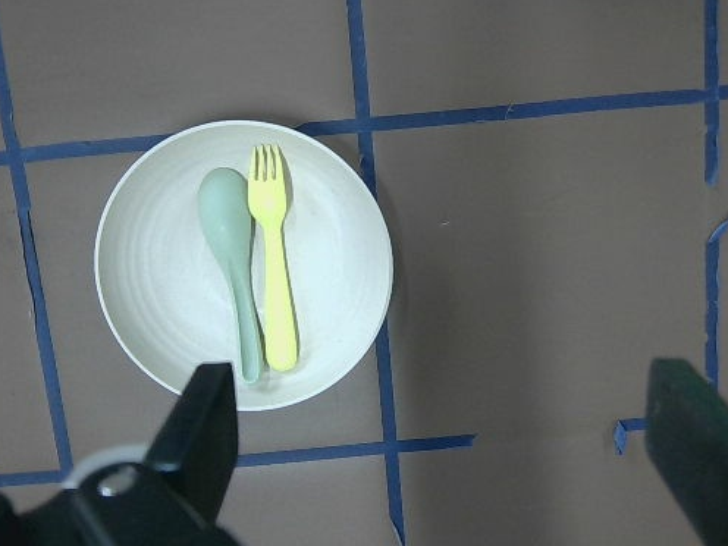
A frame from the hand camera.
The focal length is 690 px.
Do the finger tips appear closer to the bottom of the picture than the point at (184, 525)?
No.

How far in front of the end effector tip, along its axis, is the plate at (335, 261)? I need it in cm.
About 31.4 centimetres.

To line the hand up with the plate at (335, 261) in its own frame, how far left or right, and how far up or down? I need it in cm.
5.7 centimetres left and 6.0 centimetres down.

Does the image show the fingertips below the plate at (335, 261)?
Yes.

